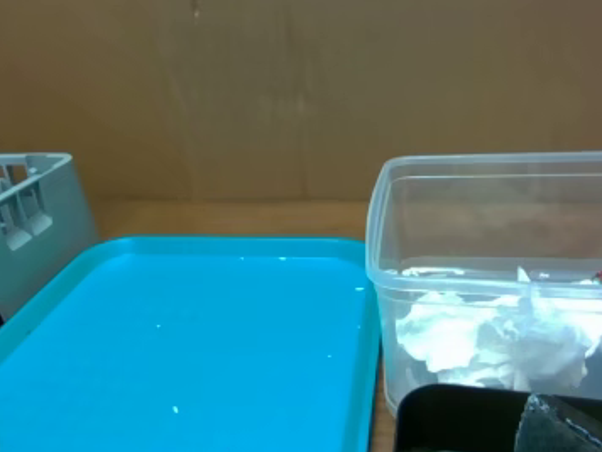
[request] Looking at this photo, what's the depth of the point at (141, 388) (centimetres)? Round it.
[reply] 37 centimetres.
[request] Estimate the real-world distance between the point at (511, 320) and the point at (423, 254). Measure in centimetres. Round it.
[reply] 19 centimetres.
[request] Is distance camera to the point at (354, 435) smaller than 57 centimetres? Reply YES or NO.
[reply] YES.
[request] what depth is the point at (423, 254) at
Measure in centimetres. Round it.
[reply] 47 centimetres.
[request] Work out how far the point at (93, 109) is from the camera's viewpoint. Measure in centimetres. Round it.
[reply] 66 centimetres.
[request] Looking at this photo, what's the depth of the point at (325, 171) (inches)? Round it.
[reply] 25 inches.
